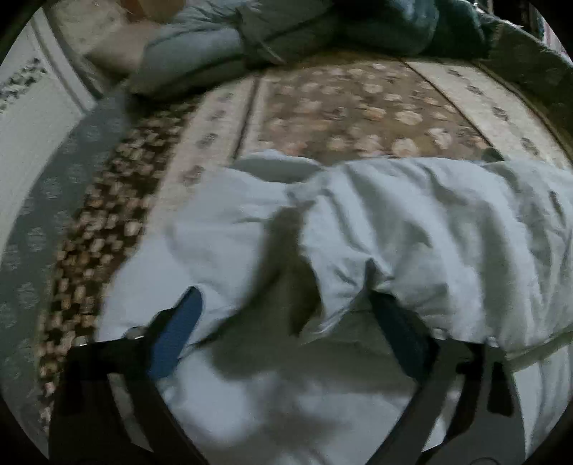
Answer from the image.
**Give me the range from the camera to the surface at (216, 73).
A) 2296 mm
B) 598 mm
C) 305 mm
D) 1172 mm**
B

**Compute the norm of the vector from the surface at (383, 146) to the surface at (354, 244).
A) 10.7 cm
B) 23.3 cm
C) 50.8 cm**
B

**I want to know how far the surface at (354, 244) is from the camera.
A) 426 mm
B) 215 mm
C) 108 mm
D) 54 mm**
C

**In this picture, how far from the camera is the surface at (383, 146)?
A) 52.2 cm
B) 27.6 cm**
B

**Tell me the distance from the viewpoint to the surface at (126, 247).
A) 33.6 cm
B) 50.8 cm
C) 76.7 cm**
A

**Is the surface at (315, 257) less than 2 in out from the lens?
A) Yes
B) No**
B

